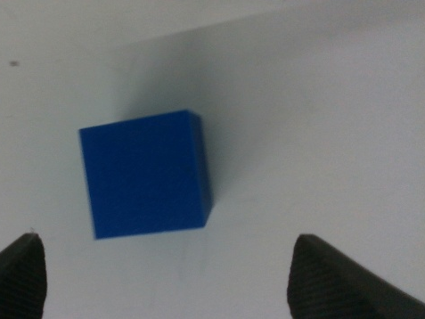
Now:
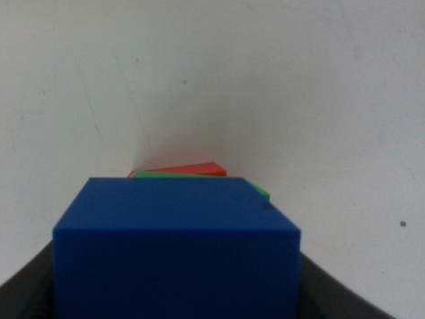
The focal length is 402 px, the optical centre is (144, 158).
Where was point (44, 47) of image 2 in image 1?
out of view
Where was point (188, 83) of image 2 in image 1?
out of view
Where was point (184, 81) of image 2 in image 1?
out of view
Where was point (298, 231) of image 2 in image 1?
on the gripper
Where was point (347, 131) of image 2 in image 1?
out of view
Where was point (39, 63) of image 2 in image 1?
out of view
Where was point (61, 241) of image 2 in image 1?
on the gripper
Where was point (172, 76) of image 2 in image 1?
out of view
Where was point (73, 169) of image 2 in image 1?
out of view
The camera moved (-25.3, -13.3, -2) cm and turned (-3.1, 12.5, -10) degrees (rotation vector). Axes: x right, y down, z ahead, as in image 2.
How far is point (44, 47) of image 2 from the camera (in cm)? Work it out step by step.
In image 1: out of view, so can't triangulate
Depth by eye ≈ 23.7 cm
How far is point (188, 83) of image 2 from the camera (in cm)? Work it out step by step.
In image 1: out of view, so can't triangulate
Depth by eye ≈ 23.9 cm
